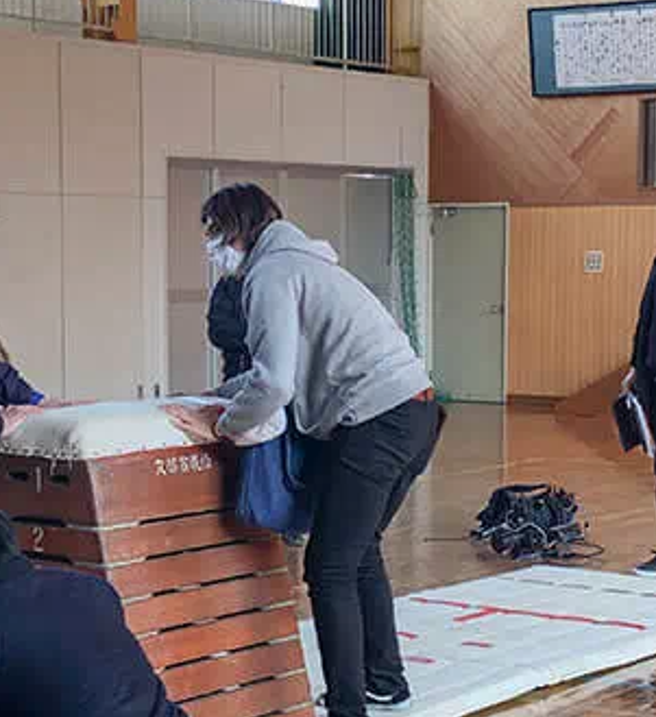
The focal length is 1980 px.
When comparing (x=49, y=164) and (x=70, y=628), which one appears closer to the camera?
(x=70, y=628)

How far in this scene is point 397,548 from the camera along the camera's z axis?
31.0 feet

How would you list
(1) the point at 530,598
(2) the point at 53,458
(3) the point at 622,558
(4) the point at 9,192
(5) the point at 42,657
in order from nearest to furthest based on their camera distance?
1. (5) the point at 42,657
2. (2) the point at 53,458
3. (1) the point at 530,598
4. (3) the point at 622,558
5. (4) the point at 9,192

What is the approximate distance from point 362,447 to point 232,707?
85 cm

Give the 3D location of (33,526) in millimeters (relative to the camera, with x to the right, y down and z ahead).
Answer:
(-801, 457, 5348)

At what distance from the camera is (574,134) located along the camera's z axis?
60.2 feet

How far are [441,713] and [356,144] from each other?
502 inches

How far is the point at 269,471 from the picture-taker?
544 cm

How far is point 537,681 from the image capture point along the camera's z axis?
21.0 ft

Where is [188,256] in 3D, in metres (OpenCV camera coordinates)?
(-1.19, -0.87, 16.88)

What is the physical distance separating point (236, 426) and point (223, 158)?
1168 cm

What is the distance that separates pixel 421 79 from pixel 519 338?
2.66 meters

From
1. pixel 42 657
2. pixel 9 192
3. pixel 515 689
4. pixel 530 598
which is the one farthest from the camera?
pixel 9 192

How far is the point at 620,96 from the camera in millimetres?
17956

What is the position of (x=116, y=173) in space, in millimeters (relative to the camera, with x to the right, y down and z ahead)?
(-1680, -1470, 15723)

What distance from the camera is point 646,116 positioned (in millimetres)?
17892

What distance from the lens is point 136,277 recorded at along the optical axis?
15960 millimetres

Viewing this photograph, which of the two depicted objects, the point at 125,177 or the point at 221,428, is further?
the point at 125,177

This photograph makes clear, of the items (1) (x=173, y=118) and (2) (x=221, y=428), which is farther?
(1) (x=173, y=118)

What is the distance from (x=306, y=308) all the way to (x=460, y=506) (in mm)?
5897

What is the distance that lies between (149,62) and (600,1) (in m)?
4.39

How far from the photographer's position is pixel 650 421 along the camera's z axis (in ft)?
27.5

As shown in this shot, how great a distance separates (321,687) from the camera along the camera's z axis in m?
6.22
